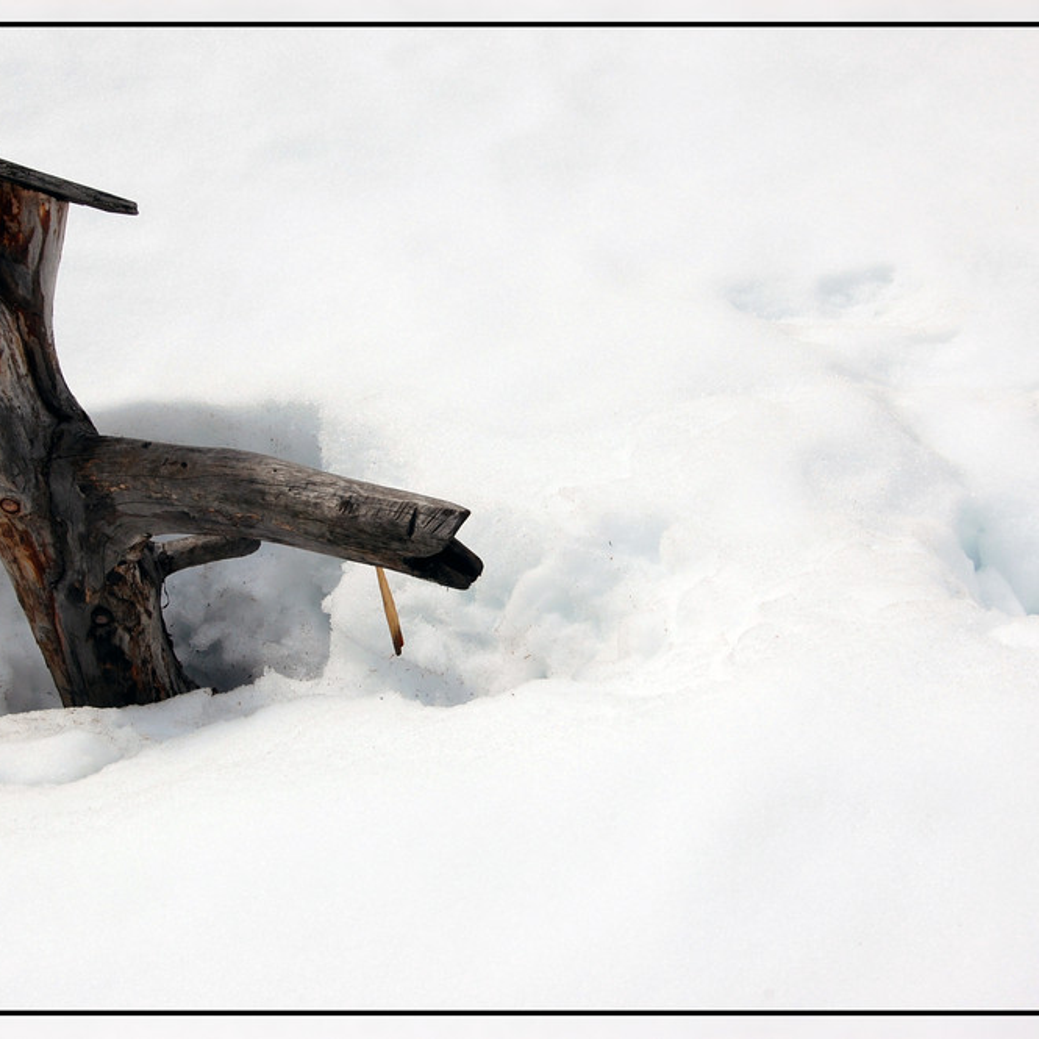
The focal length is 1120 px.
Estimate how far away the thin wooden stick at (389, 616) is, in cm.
282.4
